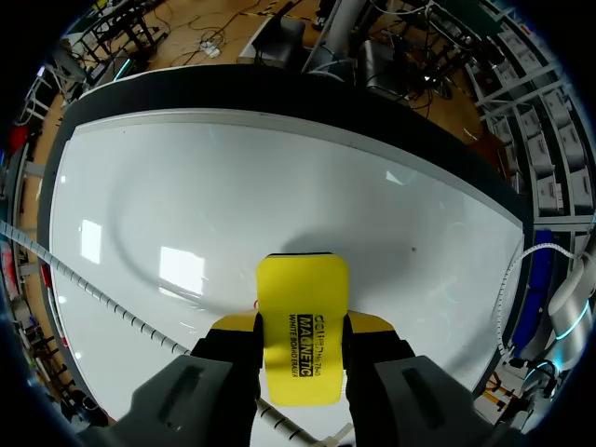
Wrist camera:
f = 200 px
I need to know: is the spot at (421, 235) nearer the camera than the spot at (229, 261) is?
no
Length of the straight line joining the spot at (430, 229) and the spot at (421, 235) (cm)? Answer in a sentence.
Taking depth into account, the spot at (430, 229) and the spot at (421, 235) are 1.5 cm apart.
Is the spot at (337, 137) in excess of 10 cm from the lens?
yes
Measure the spot at (277, 151) to the spot at (337, 137), straight line. (Unit: cm) Answer in a sentence.
As the crow flies, the spot at (277, 151) to the spot at (337, 137) is 5.4 cm.
Would you say the spot at (277, 151) sits under 20 cm away from the camera?
yes
